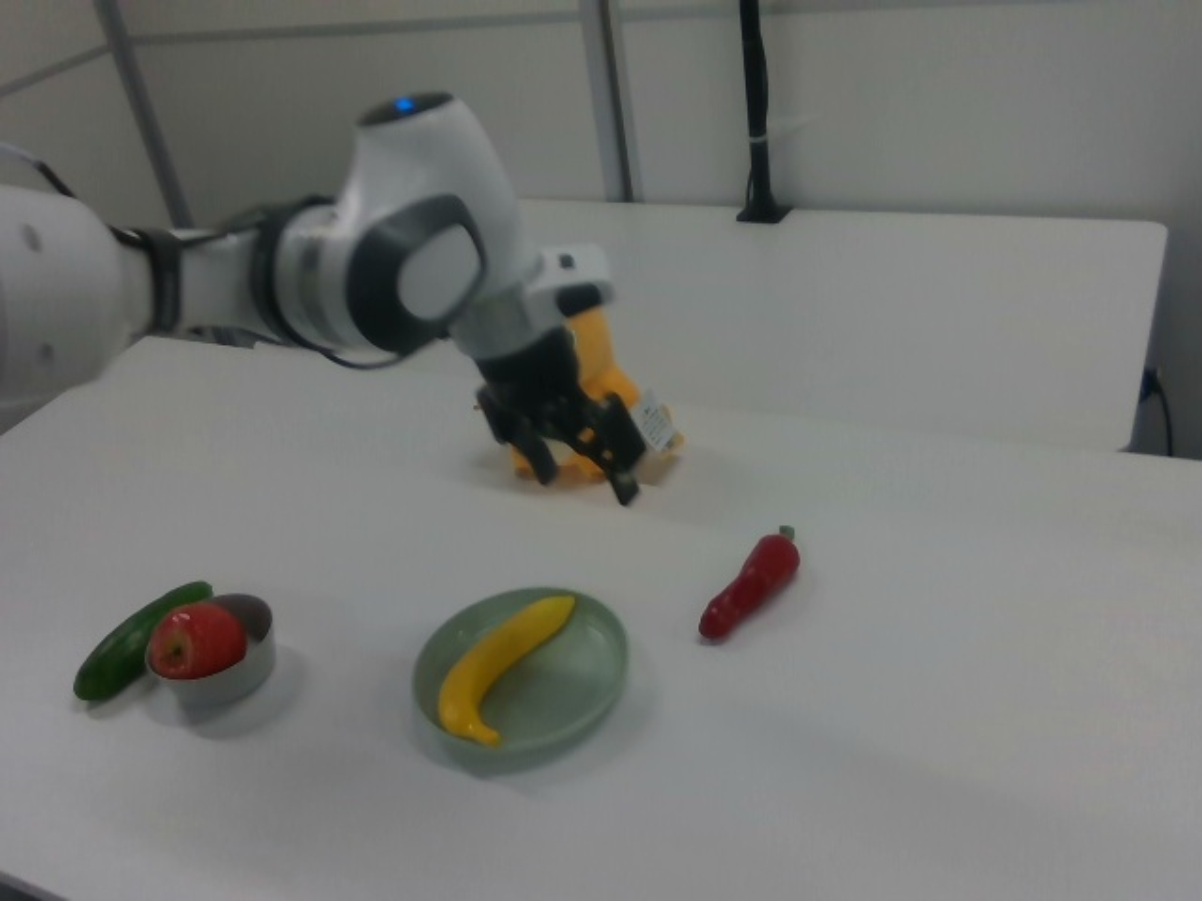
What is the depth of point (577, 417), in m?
0.872
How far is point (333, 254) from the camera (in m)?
0.708
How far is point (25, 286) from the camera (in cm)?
52.9
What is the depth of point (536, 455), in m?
0.964
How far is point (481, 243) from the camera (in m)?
0.770
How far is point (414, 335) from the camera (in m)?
0.731
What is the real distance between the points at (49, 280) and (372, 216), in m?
0.221
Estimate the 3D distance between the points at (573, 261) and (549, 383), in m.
0.092
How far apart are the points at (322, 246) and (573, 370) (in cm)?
22.6
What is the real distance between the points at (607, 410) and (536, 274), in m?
0.116
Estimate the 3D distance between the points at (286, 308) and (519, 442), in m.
0.259
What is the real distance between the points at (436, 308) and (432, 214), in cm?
6.0
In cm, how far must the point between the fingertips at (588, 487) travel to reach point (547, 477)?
4.3
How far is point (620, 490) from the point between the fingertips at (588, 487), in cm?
5.2
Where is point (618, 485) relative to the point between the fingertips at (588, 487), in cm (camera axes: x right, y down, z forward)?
2.4, -0.3, -4.8
